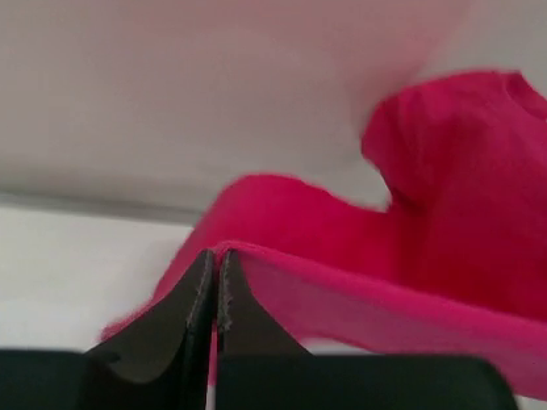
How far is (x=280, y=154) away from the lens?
681 mm

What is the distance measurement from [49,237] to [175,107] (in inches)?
8.81

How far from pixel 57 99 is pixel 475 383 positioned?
20.27 inches

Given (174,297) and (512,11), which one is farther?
(512,11)

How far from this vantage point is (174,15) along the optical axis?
0.429 m

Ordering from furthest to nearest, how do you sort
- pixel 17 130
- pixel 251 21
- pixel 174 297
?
pixel 17 130
pixel 251 21
pixel 174 297

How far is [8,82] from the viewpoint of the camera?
44.9 cm

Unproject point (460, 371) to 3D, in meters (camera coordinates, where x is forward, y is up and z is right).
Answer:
(0.035, -0.011, 0.012)

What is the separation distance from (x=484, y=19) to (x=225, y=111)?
0.925ft

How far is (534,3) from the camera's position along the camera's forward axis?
0.532 metres

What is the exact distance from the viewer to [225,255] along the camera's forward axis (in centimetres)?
14.1

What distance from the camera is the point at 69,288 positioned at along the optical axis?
1.910 feet

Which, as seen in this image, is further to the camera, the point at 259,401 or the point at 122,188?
the point at 122,188

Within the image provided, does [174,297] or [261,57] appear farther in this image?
[261,57]

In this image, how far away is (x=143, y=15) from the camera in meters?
0.421

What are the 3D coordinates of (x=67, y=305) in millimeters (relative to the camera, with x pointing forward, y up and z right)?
(570, -114, -233)

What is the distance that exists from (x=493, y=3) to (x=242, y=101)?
267 millimetres

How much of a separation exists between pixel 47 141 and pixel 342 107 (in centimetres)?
33.5

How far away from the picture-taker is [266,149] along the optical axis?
2.170 feet

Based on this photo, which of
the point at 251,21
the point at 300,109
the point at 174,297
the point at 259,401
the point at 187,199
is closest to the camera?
the point at 259,401

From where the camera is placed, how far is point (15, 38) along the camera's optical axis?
409 millimetres

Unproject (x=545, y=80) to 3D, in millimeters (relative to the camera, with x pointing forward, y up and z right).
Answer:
(673, 158, 343)

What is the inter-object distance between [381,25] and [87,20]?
0.899ft
